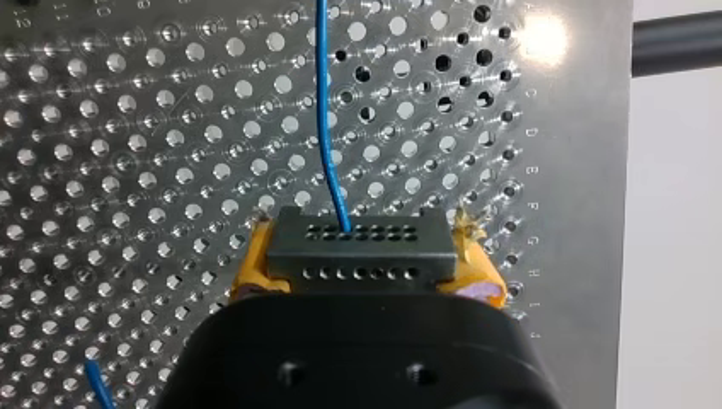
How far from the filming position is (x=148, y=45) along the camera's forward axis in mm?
272

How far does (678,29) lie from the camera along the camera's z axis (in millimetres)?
294

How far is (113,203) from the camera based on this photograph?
300 mm

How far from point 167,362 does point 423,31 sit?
0.26 m

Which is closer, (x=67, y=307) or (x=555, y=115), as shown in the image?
(x=555, y=115)

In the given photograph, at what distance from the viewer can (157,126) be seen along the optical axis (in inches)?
11.25

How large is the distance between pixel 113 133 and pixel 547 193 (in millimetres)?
248

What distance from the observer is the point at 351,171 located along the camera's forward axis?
0.964ft

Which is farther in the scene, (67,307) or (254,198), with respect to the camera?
(67,307)

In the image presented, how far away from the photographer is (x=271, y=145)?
0.948 ft

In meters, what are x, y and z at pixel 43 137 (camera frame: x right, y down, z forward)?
(-0.179, -0.046, 0.288)

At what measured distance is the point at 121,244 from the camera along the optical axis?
0.31 meters

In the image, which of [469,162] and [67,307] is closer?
[469,162]

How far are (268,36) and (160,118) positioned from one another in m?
0.07

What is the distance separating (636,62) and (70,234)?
352 millimetres

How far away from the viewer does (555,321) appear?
1.059ft

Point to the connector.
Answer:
(358, 247)

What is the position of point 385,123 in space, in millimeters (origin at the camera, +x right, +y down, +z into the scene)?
(13, -53, 284)
